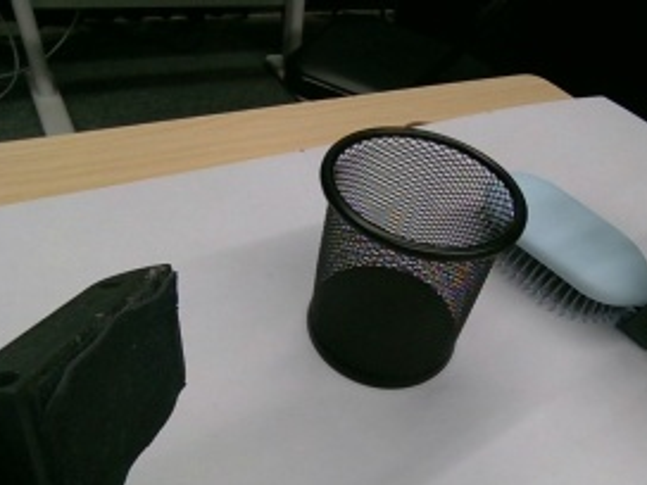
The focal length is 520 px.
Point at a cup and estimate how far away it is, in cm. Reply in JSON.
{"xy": [426, 208], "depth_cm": 27.5}
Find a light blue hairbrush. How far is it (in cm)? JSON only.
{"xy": [576, 265], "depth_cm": 30.2}
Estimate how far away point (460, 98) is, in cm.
56.1
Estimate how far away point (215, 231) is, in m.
0.31
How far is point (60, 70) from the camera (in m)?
1.54
